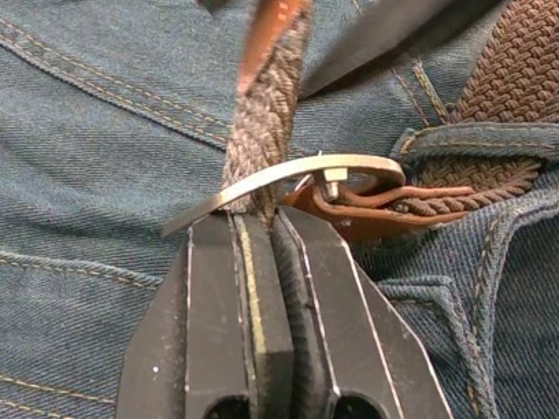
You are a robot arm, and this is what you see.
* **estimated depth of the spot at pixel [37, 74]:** 20 centimetres.
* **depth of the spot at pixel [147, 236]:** 18 centimetres.
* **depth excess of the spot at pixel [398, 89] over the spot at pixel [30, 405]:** 6 centimetres.
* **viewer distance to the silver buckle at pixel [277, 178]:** 9 centimetres.
